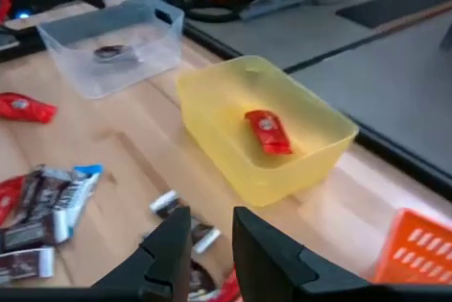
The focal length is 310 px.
[request] The yellow bin width in cm? Tell me briefly.
[reply] Edge to edge, the yellow bin spans 20.2 centimetres.
[request] Report the depth value at the yellow bin. Report lengths in cm. Answer in a sentence.
[reply] The range from the camera to the yellow bin is 28.3 centimetres.
[request] Camera-to-orange basket range in cm? Answer in a sentence.
[reply] In this image, the depth of the orange basket is roughly 25.4 centimetres.
